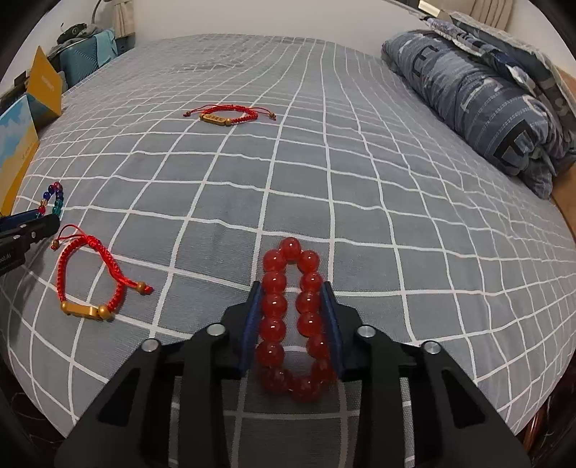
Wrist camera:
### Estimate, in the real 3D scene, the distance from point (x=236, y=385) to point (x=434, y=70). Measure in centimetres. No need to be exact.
84 cm

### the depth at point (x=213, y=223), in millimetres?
134 mm

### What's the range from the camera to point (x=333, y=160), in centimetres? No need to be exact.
20 cm

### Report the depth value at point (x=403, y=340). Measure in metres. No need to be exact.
0.11 m

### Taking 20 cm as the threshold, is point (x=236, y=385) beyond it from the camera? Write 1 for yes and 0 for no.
0

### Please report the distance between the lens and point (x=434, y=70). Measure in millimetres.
449 mm

